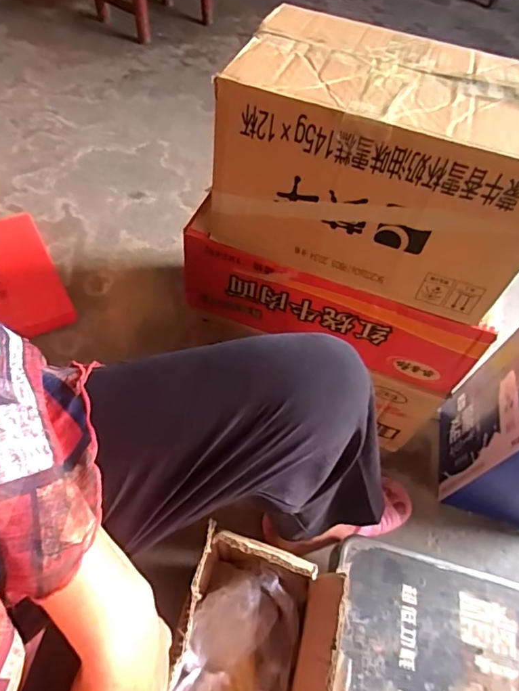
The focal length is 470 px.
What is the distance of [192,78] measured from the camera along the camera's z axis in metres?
1.455

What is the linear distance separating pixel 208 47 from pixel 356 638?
171.2 cm

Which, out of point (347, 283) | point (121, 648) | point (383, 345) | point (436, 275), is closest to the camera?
point (121, 648)

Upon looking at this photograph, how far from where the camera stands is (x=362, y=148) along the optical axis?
1.330ft

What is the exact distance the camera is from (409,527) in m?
0.741

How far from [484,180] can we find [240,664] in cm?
54.2

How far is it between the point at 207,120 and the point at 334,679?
132.2 centimetres

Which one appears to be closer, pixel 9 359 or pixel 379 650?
pixel 9 359

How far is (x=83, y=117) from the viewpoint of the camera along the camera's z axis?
1.262 meters

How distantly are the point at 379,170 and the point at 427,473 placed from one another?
1.820 ft

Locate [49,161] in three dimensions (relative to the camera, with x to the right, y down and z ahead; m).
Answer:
(-0.531, -0.469, 1.126)

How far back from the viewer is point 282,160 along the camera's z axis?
1.447 feet

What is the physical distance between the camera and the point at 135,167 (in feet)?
3.751

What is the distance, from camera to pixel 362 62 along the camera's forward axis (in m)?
0.434

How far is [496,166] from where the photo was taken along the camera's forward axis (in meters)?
0.380

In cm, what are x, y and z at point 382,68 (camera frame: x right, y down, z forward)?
(12.1, -27.4, 43.4)

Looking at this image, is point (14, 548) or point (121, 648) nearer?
point (14, 548)

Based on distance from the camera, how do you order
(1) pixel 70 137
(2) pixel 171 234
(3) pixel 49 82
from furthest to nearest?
(3) pixel 49 82
(1) pixel 70 137
(2) pixel 171 234

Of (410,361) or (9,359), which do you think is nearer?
(9,359)

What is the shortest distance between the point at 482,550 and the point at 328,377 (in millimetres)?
556

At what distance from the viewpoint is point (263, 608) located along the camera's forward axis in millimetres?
539

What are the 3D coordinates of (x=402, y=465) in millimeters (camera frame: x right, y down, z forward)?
(235, 193, 797)

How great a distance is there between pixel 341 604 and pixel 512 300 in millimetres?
790
